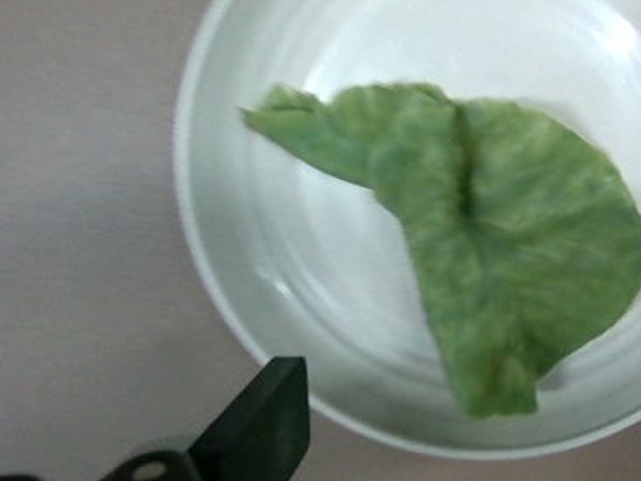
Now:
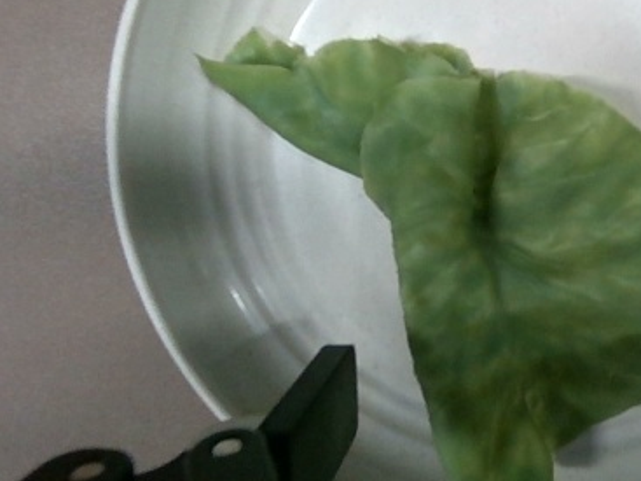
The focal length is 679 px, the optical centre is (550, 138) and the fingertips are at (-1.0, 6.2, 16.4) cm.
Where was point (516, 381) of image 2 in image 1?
[502, 325]
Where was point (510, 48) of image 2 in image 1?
[473, 80]
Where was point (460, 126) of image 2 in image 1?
[442, 142]
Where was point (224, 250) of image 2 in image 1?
[267, 255]
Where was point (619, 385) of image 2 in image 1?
[578, 322]
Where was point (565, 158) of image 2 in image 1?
[521, 157]
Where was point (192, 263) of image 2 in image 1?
[247, 267]
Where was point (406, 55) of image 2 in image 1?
[397, 93]
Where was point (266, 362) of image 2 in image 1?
[308, 336]
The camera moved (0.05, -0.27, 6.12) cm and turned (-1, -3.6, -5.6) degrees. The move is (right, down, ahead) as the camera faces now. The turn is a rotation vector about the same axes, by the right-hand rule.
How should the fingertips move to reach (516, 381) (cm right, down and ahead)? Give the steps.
Match in image 1: (502, 325)
Lens distortion: small
Corrected for the turn = (502, 325) rotated by (1, 3.6, 5.6) degrees = (528, 308)
Disparity in y = 308 - 381 = -73 px
Pixels from centre = 308 - 138 = 170 px
Depth = (focal length * move down - pixels from centre * move ahead) / disparity = (679 * (-0.27) - 170 * 6.12) / (-73) = (-183.33 - 1040.4) / (-73) = -1223.73 / (-73) = 16.8 cm
Right of the camera = (x - centre x) * depth / focal length = (516 - 550) * 16.8 / 679 = -0.8 cm
Down from the camera = (y - centre y) * depth / focal length = (381 - 138) * 16.8 / 679 = 6.0 cm
From the fingertips = (right, down, depth) - fingertips = (-0.8, 6.0, 16.8) - (-1.0, 6.2, 16.4) = (0.2, -0.2, 0.4) cm
Would closing now pinch that exact spot? yes
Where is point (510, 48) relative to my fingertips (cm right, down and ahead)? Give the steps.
Match in image 1: (473, 80)
Lens distortion: small
Corrected for the turn = (473, 80) rotated by (1, 3.6, 5.6) degrees = (522, 63)
Disparity in y = 63 - 48 = 15 px
Pixels from centre = 63 - 138 = -75 px
Depth = (focal length * move down - pixels from centre * move ahead) / disparity = (679 * (-0.27) - (-75) * 6.12) / 15 = (-183.33 - (-459)) / 15 = 275.67 / 15 = 18.4 cm
Right of the camera = (x - centre x) * depth / focal length = (510 - 550) * 18.4 / 679 = -1.1 cm
Down from the camera = (y - centre y) * depth / focal length = (48 - 138) * 18.4 / 679 = -2.4 cm
From the fingertips = (right, down, depth) - fingertips = (-1.1, -2.4, 18.4) - (-1.0, 6.2, 16.4) = (-0.1, -8.6, 2.0) cm
Would closing now pinch that exact spot? no
